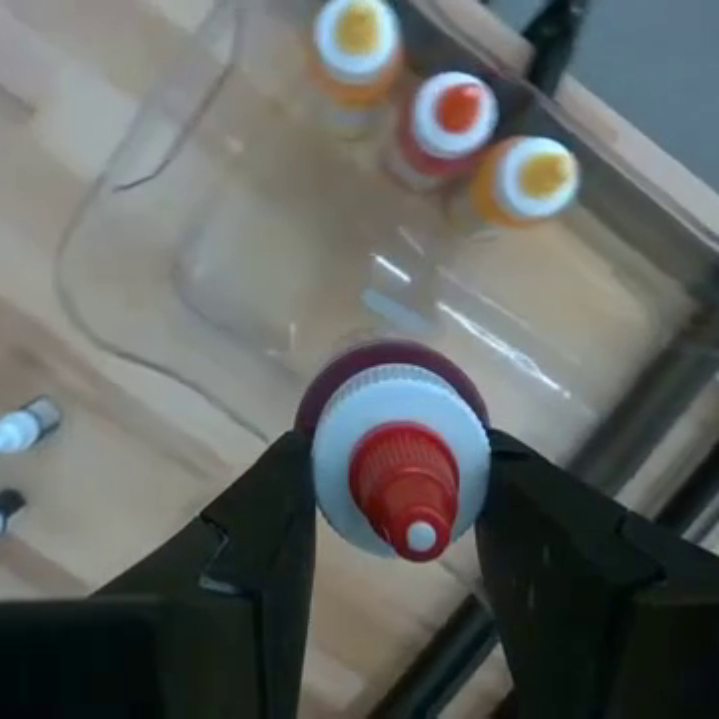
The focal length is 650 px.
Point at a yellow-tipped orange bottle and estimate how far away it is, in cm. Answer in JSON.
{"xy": [358, 28], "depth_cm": 21.4}
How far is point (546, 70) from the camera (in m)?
0.287
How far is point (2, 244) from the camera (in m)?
0.323
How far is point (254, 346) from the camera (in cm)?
33.2
